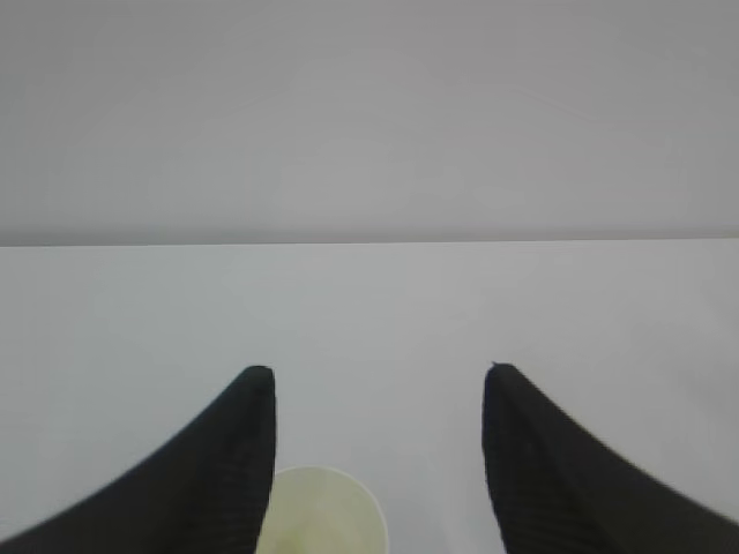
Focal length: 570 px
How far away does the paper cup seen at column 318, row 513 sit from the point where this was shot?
27.4 centimeters
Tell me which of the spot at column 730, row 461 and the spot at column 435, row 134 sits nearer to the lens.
the spot at column 730, row 461
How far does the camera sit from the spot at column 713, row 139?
57.8 centimeters
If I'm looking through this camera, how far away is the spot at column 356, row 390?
41.7 centimeters
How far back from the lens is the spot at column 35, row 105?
46.6 centimeters
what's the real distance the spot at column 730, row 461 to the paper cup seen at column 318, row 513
30.5 centimeters
